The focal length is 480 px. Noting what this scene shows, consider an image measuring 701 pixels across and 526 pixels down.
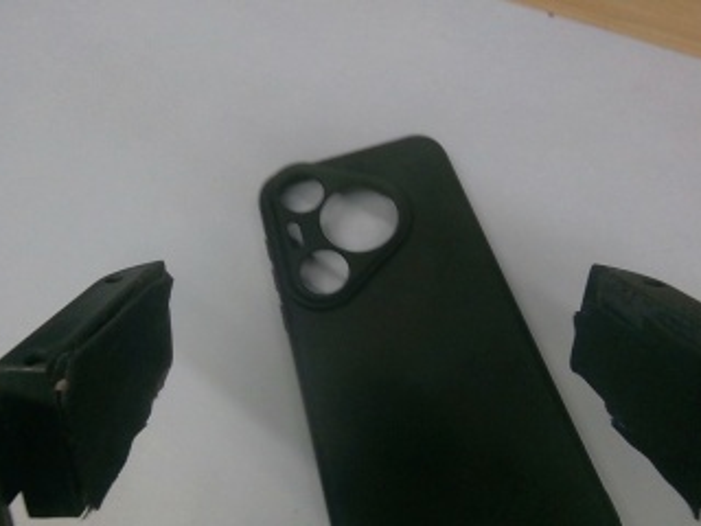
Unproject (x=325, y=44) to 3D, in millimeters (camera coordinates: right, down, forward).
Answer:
(-13, -109, 237)

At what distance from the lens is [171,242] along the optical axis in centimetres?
19.3

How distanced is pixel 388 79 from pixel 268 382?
147mm

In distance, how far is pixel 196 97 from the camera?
0.228 meters

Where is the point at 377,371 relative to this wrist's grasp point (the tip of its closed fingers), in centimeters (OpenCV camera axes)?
(0.6, 2.9, 4.1)

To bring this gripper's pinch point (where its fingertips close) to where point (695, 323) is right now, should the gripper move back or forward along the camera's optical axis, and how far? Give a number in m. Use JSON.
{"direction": "back", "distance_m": 0.045}

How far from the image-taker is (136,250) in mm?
192

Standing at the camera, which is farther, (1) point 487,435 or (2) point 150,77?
(2) point 150,77

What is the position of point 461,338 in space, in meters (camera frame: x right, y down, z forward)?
(0.035, 0.024, 0.156)

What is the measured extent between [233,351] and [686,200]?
176 mm

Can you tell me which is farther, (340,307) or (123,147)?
(123,147)

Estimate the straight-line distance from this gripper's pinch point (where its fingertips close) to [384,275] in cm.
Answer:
5.6

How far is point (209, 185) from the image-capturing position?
20.4 centimetres

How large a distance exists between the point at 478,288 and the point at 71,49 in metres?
0.252

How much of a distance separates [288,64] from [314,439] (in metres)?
0.176

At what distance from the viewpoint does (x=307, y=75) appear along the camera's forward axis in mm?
229

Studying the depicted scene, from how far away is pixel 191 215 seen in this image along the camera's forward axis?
0.648ft

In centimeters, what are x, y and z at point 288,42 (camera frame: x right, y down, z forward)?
(-3.2, -11.2, 24.0)

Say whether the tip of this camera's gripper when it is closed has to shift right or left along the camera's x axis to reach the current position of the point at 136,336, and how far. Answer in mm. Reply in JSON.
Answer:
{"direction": "left", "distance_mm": 34}

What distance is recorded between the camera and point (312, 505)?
0.481 feet

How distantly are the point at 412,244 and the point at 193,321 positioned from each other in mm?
86

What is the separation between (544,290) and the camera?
0.171 meters

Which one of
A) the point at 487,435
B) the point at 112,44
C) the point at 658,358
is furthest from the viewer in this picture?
the point at 112,44

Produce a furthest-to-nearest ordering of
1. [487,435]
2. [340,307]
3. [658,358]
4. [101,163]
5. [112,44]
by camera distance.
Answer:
[112,44]
[101,163]
[340,307]
[487,435]
[658,358]

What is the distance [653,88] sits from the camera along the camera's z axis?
207mm

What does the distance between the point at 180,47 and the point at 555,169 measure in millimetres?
195

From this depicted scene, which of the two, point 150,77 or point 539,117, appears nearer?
point 539,117
